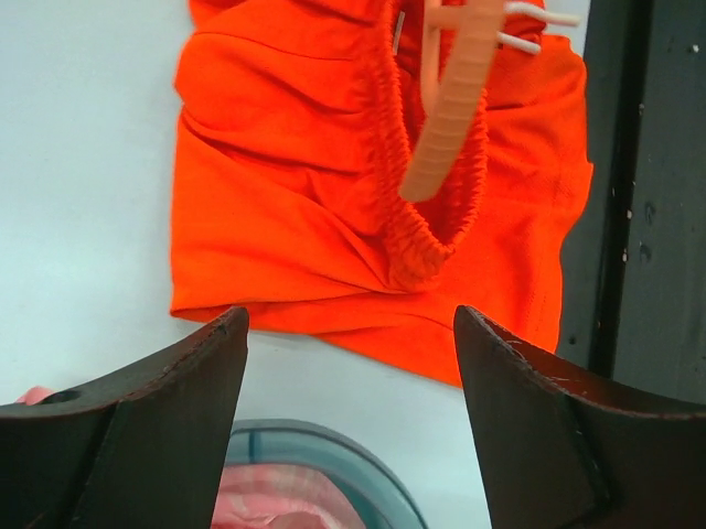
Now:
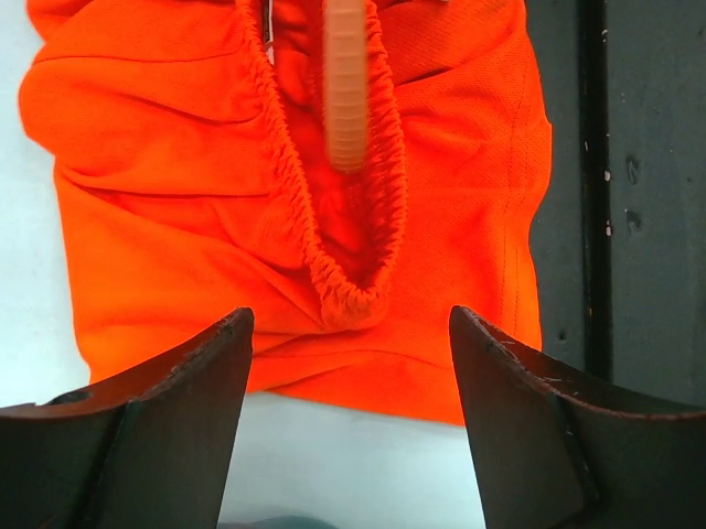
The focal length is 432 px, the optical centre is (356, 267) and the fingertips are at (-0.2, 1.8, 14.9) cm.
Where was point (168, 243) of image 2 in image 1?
[267, 193]
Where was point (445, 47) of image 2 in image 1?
[522, 89]
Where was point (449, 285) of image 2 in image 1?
[490, 276]
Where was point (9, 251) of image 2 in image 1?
[117, 180]
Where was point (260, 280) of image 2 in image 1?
[341, 238]
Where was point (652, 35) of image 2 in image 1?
[677, 116]
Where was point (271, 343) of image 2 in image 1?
[340, 292]
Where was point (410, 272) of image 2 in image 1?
[461, 260]
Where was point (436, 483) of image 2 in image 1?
[451, 444]
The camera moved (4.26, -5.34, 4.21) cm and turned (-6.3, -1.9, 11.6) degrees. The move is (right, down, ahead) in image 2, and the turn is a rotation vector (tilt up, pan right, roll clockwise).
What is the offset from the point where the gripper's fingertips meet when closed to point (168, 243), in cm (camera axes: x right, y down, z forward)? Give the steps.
Match in image 1: (267, 193)
Lens distortion: small
With the camera's turn undone = (267, 193) rotated by (6.3, 1.9, -11.6) degrees = (262, 163)
Disparity in x = 262 - 168 = 94 px
Pixels from centre = 262 - 356 = -94 px
Depth = (focal length * move right - pixels from centre * move ahead) / disparity = (432 * 4.26 - (-94) * 4.21) / 94 = (1840.32 - (-395.74)) / 94 = 2236.06 / 94 = 23.8 cm
Right of the camera: about -10.5 cm
Down from the camera: about -1.4 cm
Offset = (right, down, depth) - fingertips = (-10.5, -1.4, 23.8) - (-0.2, 1.8, 14.9) = (-10.3, -3.2, 8.9) cm
Between the fingers? no
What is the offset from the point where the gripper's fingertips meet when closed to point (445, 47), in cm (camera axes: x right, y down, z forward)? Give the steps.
Match in image 1: (522, 89)
Lens distortion: small
With the camera's turn undone = (522, 89) rotated by (6.3, 1.9, -11.6) degrees = (502, -6)
Disparity in x = 502 - 445 = 57 px
Pixels from centre = 502 - 356 = 146 px
Depth = (focal length * move right - pixels from centre * move ahead) / disparity = (432 * 4.26 - 146 * 4.21) / 57 = (1840.32 - 614.66) / 57 = 1225.66 / 57 = 21.5 cm
Right of the camera = (x - centre x) * depth / focal length = (445 - 356) * 21.5 / 432 = 4.4 cm
Down from the camera = (y - centre y) * depth / focal length = (47 - 267) * 21.5 / 432 = -10.9 cm
Offset = (right, down, depth) - fingertips = (4.4, -10.9, 21.5) - (-0.2, 1.8, 14.9) = (4.6, -12.7, 6.6) cm
Between the fingers? no
